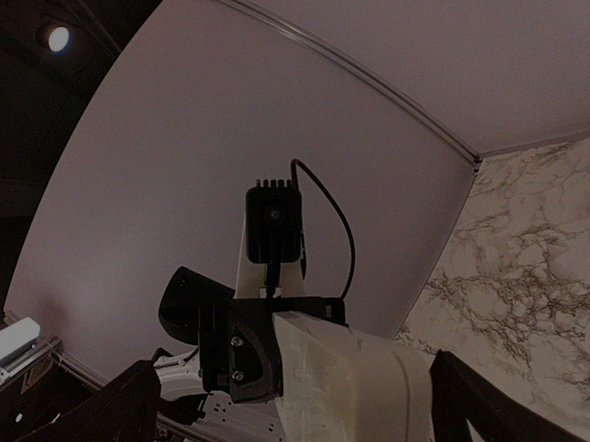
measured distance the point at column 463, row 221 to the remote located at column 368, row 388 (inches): 29.3
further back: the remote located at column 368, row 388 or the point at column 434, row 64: point at column 434, row 64
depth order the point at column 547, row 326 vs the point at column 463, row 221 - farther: point at column 463, row 221
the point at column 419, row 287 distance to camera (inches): 27.8
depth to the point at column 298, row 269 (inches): 8.7
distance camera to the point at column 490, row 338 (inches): 16.8
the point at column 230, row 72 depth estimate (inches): 27.5
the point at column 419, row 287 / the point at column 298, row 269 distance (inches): 23.1
